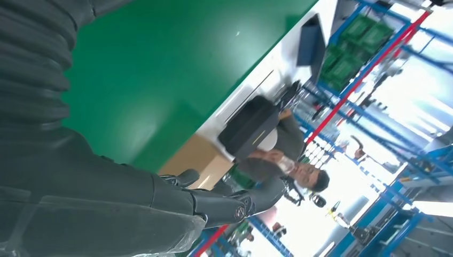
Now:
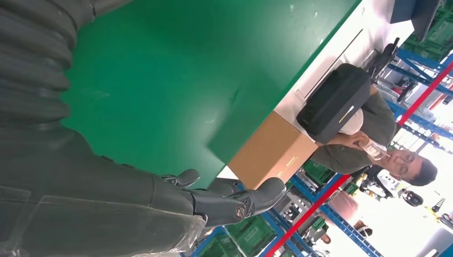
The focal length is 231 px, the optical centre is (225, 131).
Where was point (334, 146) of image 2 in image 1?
[254, 159]
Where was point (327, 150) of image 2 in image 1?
[249, 162]
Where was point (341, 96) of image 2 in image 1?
[254, 122]
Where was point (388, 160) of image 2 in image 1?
[295, 172]
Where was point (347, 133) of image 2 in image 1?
[263, 149]
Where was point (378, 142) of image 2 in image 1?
[289, 156]
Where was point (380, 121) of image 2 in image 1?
[292, 139]
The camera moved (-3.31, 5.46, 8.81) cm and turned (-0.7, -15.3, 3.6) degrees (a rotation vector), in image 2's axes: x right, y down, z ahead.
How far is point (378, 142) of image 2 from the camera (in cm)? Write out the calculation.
Same point in image 1: (289, 156)
Lens distortion: small
Without the rotation = (289, 156) rotated by (0.7, 15.3, -3.6) degrees = (364, 149)
Shift in x = 364 − 378 = -14 px
Pixels from centre = 364 − 225 = 139 px
Depth = (focal length × move right − pixels from centre × move ahead) ÷ shift = (231 × (-3.31) − 139 × 8.81) ÷ (-14) = (-764.61 − 1224.59) ÷ (-14) = -1989.2 ÷ (-14) = 142.1 cm
